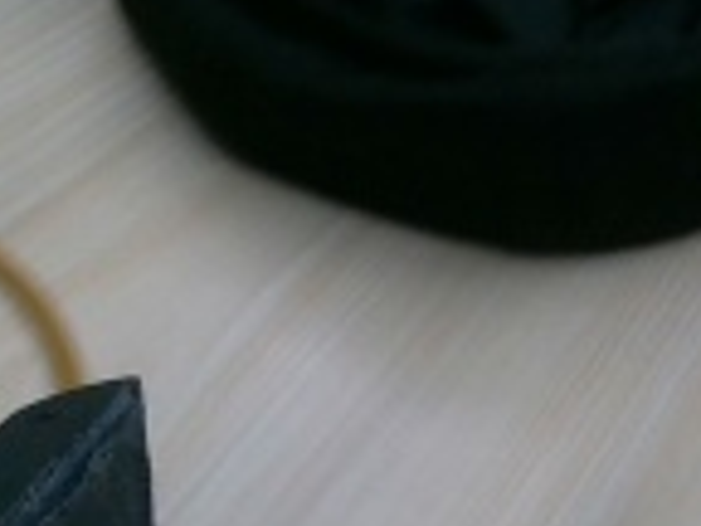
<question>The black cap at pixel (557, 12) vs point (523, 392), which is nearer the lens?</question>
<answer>point (523, 392)</answer>
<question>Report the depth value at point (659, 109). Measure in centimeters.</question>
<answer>23</answer>
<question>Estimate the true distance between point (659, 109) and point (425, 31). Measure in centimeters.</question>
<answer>6</answer>
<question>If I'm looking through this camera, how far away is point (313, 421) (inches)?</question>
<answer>9</answer>
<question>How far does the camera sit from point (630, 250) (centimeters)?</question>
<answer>26</answer>
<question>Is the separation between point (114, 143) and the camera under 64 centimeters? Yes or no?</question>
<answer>Yes.</answer>
